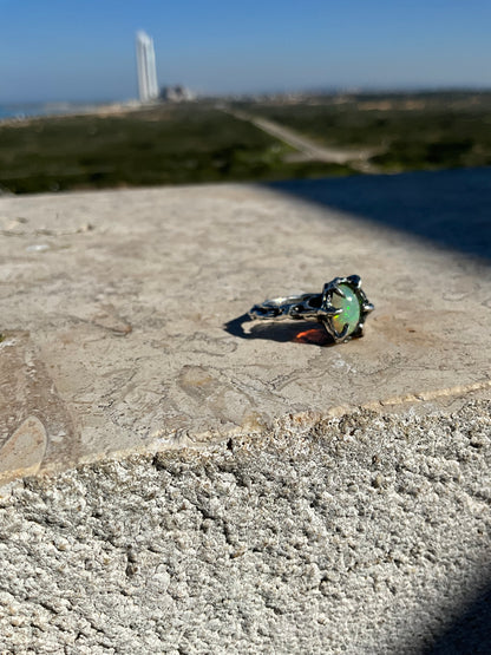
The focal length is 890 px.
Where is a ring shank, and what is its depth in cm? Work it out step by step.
Location: (288, 307)
Opposite edges: (249, 313), (321, 301)
Span in pixels = √((321 - 249)² + (313 - 301)²) = 73 px
Physical span ≈ 1.5 cm
Depth = focal length · physical span / span in pixels = 890 · 1.5 / 73 = 18.3 cm
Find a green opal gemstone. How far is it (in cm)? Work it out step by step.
Location: (347, 309)
Opposite edges: (345, 285), (347, 335)
Span in pixels = √((347 - 345)² + (335 - 285)²) = 50 px
Physical span ≈ 1.0 cm
Depth = focal length · physical span / span in pixels = 890 · 1.0 / 50 = 17.8 cm
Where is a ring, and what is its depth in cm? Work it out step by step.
Location: (323, 308)
Opposite edges: (249, 310), (373, 307)
Span in pixels = √((373 - 249)² + (310 - 307)²) = 124 px
Physical span ≈ 2.5 cm
Depth = focal length · physical span / span in pixels = 890 · 2.5 / 124 = 17.9 cm
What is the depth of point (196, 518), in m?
0.150
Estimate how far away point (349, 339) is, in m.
0.181
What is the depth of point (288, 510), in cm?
15.1
